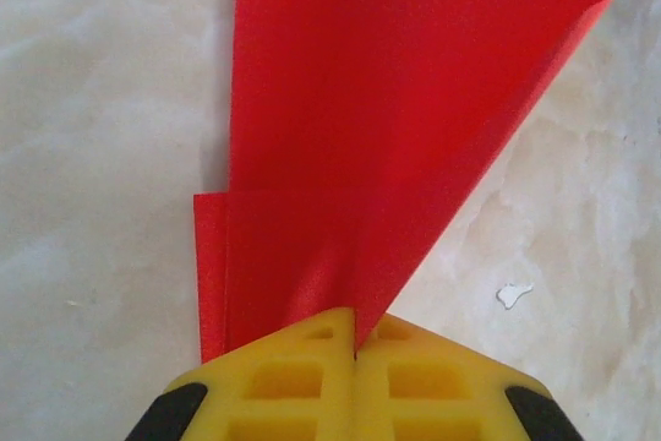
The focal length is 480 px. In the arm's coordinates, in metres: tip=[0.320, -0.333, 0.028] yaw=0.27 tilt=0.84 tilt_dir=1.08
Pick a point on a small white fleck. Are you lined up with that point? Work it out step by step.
Small white fleck: pixel (511, 293)
Going straight down, the gripper lands at: (322, 323)
Gap right in the image ~ 0.065 m
Gap up in the image ~ 0.001 m
Image right, in the arm's axes = (cos(yaw), sin(yaw)) = (cos(0.27), sin(0.27)) = (0.964, 0.267)
Image up, in the arm's axes = (-sin(yaw), cos(yaw)) = (-0.267, 0.964)
Move = gap right * image right + gap up * image up = 0.065 * (0.964, 0.267) + 0.001 * (-0.267, 0.964) = (0.062, 0.018) m
Goal = tip + move = (0.320, -0.333) + (0.062, 0.018) = (0.382, -0.315) m
Distance to move = sqrt(0.062**2 + 0.018**2) = 0.065 m
Lined up (within 0.02 m)? 0.065 >= 0.02, so no
